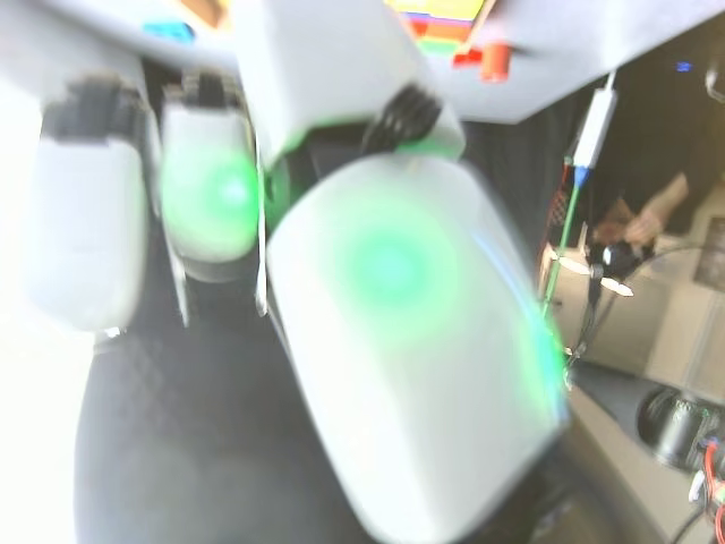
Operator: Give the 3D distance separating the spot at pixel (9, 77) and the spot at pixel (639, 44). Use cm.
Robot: 55.1 cm
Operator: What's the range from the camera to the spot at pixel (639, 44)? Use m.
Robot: 0.276 m
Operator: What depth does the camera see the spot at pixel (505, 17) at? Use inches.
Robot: 11.1 in
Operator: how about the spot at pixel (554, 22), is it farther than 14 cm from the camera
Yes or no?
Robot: yes
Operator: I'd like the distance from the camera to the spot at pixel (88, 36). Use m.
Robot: 0.386 m
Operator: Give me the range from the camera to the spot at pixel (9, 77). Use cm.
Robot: 30.6 cm
